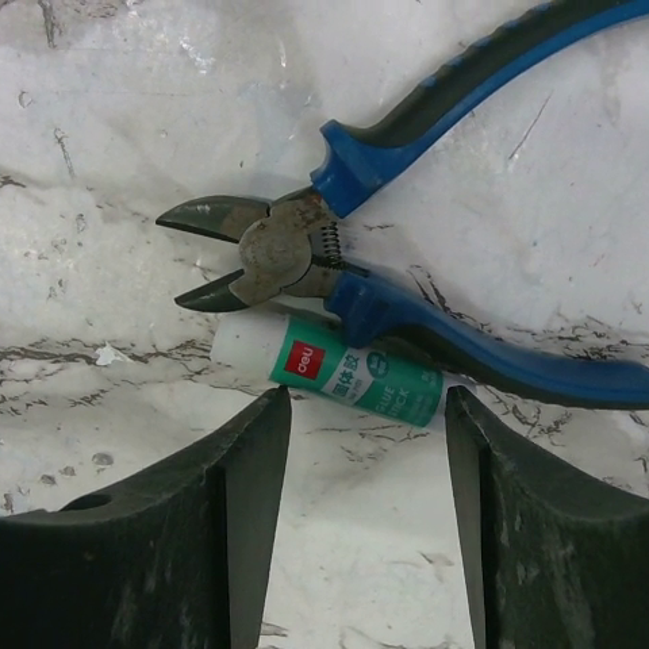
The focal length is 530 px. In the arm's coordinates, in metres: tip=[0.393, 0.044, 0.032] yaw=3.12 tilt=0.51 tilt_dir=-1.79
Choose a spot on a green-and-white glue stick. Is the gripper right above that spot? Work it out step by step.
Green-and-white glue stick: pixel (288, 350)
Spot straight below the gripper: (366, 397)
Offset right in the image ≈ -0.019 m
Offset up in the image ≈ 0.016 m
Image right, in the arm's axes = (cos(yaw), sin(yaw)) = (cos(3.12), sin(3.12)) = (-1.000, 0.022)
Image up, in the arm's axes = (-sin(yaw), cos(yaw)) = (-0.022, -1.000)
Move = offset right × image right + offset up × image up = -0.019 × (-1.000, 0.022) + 0.016 × (-0.022, -1.000) = (0.019, -0.016) m
New position = tip + move = (0.393, 0.044) + (0.019, -0.016) = (0.412, 0.028) m
Distance to move = √(0.019² + (-0.016)²) = 0.025 m
Lined up (within 0.02 m)? 0.025 ≥ 0.02, so no
